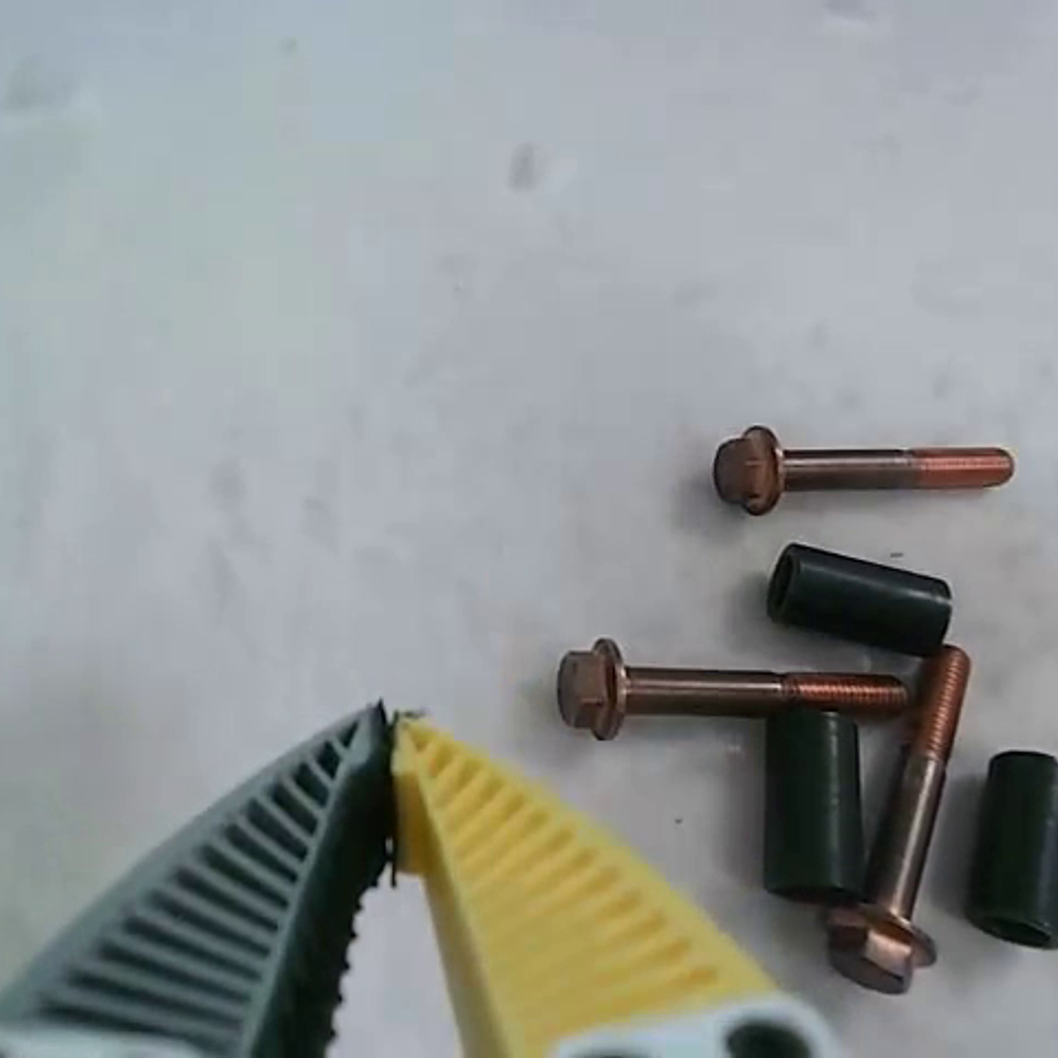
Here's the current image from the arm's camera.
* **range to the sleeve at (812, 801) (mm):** 203
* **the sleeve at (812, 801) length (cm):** 3.8
